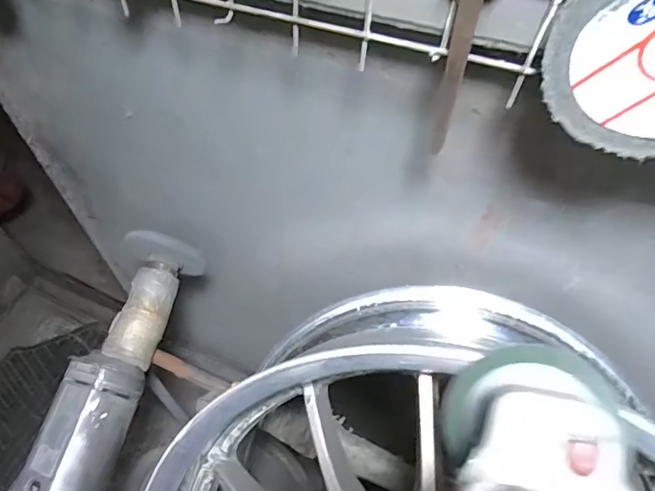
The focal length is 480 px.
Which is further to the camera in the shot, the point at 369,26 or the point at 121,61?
the point at 121,61

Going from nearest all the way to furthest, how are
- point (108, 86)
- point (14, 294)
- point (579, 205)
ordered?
point (579, 205) → point (108, 86) → point (14, 294)

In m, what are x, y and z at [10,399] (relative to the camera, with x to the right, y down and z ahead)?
(-0.896, 0.434, 1.249)

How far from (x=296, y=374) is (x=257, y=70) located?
29.4 centimetres

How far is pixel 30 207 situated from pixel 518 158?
139.7 cm

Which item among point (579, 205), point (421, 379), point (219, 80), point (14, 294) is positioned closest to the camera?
point (421, 379)

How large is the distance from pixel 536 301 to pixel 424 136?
0.25 metres

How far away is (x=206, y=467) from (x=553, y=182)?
399 mm

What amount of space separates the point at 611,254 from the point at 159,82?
50.6 centimetres

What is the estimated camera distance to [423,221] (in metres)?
0.56

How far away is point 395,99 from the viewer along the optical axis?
448 mm

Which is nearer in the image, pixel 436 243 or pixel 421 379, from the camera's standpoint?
pixel 421 379

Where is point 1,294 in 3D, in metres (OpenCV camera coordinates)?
(-0.914, 0.138, 1.251)

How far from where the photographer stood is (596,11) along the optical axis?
10.74 inches

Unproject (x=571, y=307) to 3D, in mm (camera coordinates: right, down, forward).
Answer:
(264, 70, 567)

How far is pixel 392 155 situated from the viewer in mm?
501

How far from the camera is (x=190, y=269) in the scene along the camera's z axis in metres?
0.68

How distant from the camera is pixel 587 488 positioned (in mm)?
220

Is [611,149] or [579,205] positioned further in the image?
[579,205]

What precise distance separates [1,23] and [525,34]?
54.2 cm

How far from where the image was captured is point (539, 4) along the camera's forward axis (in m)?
0.31

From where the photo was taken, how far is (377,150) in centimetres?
50.6

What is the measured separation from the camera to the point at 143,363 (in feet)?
1.97
